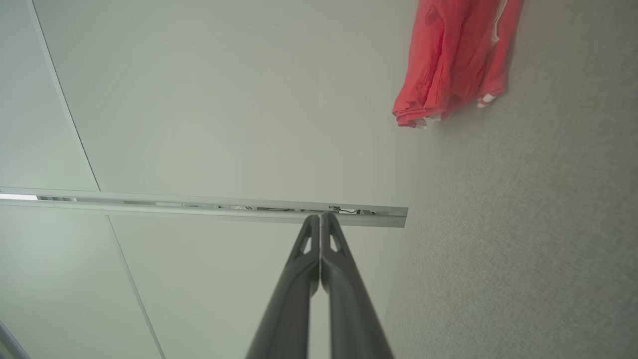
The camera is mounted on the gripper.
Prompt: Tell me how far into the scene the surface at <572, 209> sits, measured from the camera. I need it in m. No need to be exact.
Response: 0.14 m

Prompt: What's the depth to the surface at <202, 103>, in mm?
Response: 662 mm

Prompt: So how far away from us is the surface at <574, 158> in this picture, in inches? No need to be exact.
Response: 6 in

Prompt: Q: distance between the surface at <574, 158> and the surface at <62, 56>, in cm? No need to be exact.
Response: 102 cm

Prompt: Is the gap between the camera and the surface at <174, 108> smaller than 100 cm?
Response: Yes

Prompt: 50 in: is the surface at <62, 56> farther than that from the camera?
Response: No

